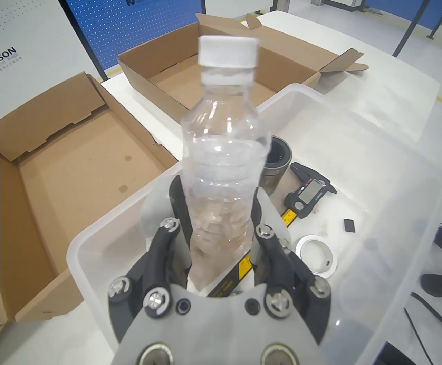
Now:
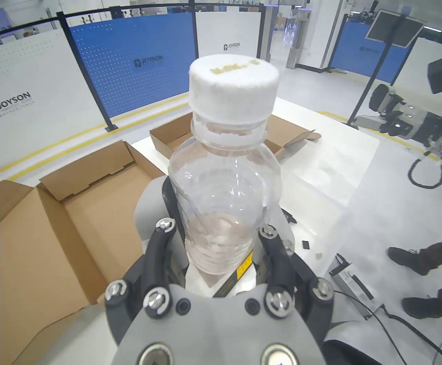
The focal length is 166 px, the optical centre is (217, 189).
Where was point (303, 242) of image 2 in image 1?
[345, 221]
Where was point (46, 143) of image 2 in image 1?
hidden
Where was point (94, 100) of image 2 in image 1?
[85, 51]
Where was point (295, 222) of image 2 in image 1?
[335, 192]
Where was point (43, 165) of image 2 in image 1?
hidden
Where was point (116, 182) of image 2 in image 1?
[81, 135]
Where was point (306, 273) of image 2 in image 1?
on the gripper
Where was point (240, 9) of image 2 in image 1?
out of view
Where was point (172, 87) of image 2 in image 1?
[173, 28]
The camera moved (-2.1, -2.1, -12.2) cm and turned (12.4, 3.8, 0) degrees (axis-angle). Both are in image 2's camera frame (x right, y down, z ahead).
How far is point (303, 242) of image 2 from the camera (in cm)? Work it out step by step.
In image 1: (345, 221)
Lens distortion: small
Corrected for the turn = (345, 221) rotated by (-12.4, -3.8, 0) degrees = (336, 258)
Shift in x = 336 - 303 = 33 px
Pixels from centre = 336 - 217 = 119 px
Depth = (focal length * move right - pixels from centre * move ahead) / shift = (166 * (-2.1) - 119 * (-12.2)) / 33 = (-348.6 - (-1451.8)) / 33 = 1103.2 / 33 = 33.4 cm
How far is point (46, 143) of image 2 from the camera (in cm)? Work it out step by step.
In image 1: hidden, so can't triangulate
Depth ≈ 170.2 cm
